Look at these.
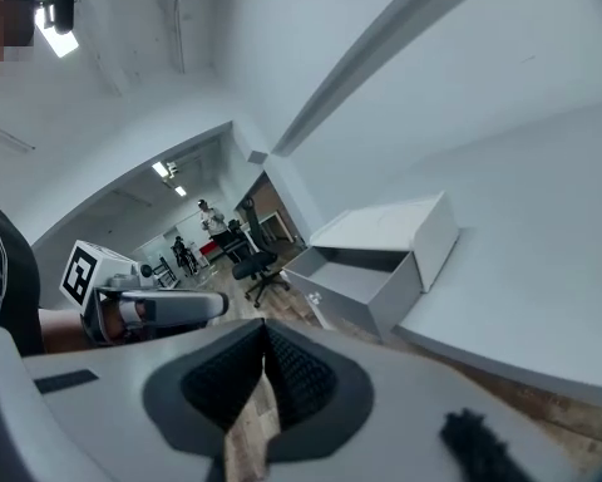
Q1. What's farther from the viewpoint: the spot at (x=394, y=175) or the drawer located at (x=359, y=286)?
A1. The spot at (x=394, y=175)

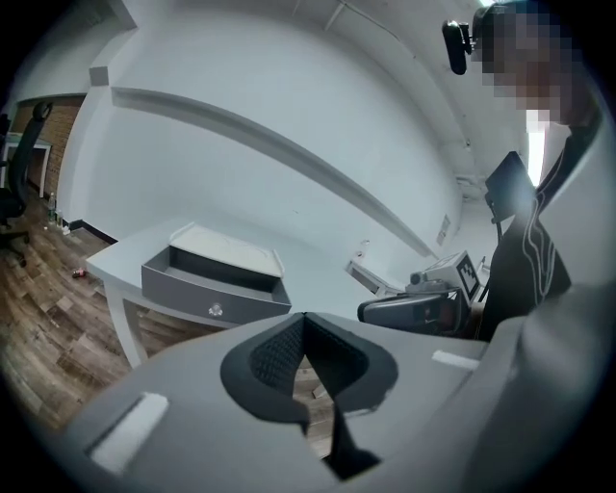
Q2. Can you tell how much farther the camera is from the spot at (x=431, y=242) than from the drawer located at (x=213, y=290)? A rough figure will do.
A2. 202cm

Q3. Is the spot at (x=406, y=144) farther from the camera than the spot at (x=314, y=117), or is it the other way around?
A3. The spot at (x=406, y=144)

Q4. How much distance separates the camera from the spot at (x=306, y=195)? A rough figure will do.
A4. 131cm

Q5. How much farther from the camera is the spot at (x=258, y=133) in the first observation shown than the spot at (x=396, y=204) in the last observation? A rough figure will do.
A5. 43cm

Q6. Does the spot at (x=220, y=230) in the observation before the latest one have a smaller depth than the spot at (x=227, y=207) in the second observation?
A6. No

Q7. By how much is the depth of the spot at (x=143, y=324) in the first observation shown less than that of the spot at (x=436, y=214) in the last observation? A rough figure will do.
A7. 189cm

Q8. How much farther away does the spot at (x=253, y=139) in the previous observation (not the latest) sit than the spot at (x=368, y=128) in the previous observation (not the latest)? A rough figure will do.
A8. 83cm

